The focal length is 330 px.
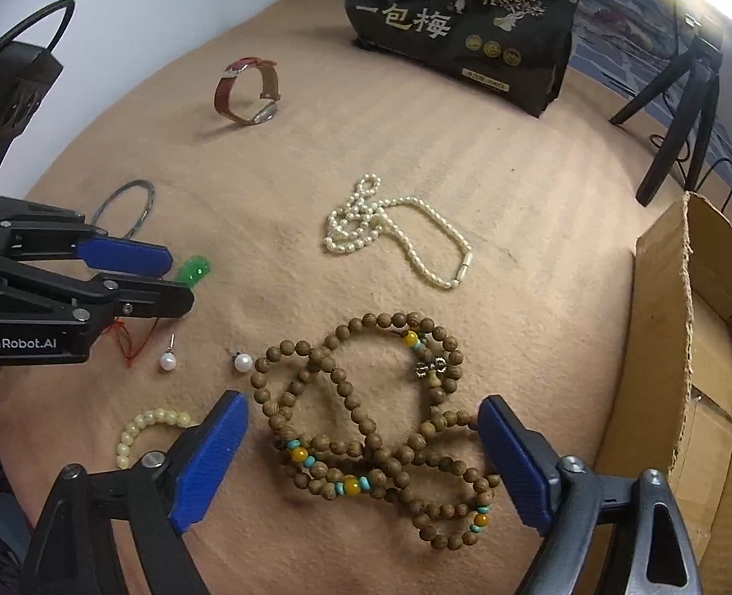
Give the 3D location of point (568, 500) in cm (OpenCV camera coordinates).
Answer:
(4.9, 4.8, 5.4)

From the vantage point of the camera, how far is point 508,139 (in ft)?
0.689

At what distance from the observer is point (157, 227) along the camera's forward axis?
182mm

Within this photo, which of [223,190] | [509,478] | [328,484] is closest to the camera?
[509,478]

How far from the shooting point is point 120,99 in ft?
0.950

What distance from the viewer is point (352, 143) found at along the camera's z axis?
0.676ft

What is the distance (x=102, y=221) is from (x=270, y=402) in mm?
215

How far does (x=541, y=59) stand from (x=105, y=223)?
1.234 feet

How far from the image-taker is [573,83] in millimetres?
275

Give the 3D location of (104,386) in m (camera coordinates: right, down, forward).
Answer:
(-0.153, 0.051, 0.138)

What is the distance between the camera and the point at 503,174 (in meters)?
0.192

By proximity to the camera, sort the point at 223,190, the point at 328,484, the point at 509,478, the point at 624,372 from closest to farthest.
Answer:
the point at 509,478 < the point at 328,484 < the point at 624,372 < the point at 223,190

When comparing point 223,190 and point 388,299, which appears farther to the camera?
point 223,190

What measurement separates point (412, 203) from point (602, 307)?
0.127 meters

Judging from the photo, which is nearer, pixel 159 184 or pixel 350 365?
pixel 350 365

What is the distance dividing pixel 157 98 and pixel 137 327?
0.303 meters

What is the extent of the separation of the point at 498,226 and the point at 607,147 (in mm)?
189

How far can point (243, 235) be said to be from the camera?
0.174m

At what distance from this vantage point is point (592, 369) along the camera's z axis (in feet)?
0.442

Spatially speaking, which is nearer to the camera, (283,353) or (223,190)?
(283,353)

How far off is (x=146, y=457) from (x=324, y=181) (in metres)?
0.173

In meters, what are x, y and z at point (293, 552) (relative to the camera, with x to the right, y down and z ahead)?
(-0.031, 0.110, 0.106)

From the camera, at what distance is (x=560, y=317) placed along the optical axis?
0.148m
